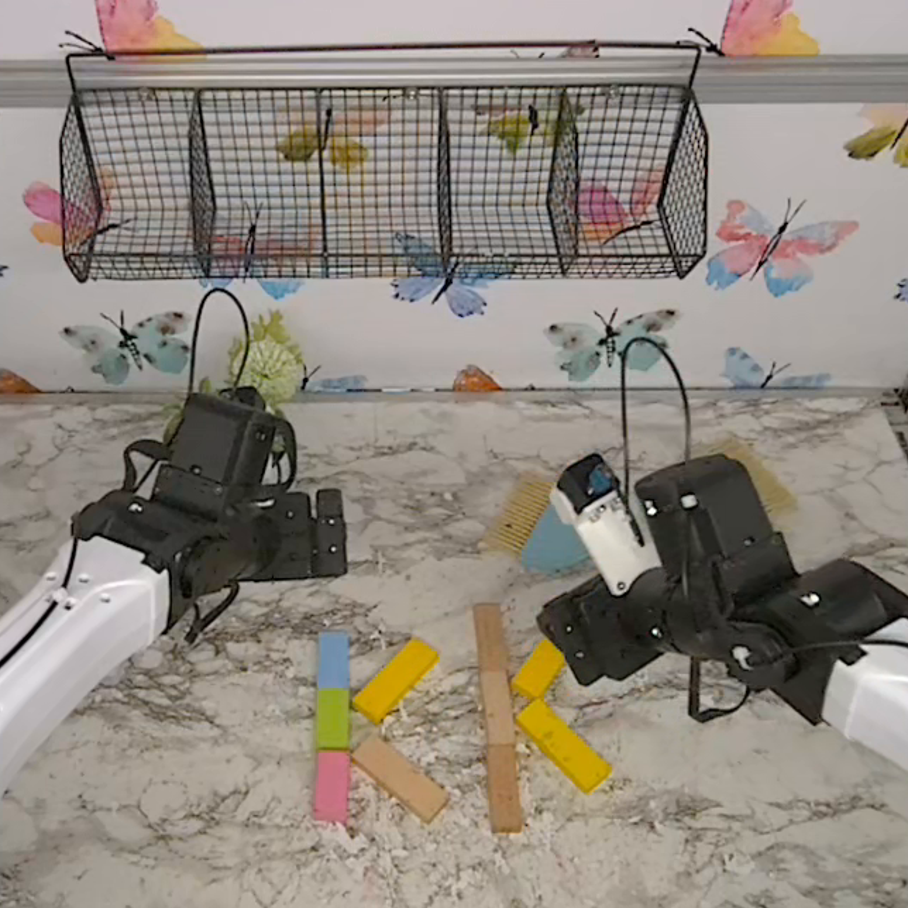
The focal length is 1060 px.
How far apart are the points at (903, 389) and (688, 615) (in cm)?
77.4
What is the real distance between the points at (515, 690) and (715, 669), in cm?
19.7
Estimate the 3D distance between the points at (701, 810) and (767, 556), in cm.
38.5
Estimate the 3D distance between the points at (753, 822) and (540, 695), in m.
0.209
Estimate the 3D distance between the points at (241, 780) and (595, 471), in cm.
43.5
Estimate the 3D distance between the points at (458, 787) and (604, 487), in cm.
34.9
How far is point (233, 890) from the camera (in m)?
0.880
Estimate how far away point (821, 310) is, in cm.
117.6
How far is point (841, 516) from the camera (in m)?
1.130
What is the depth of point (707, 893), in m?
0.879
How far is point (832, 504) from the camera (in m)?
1.140
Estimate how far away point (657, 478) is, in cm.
66.5
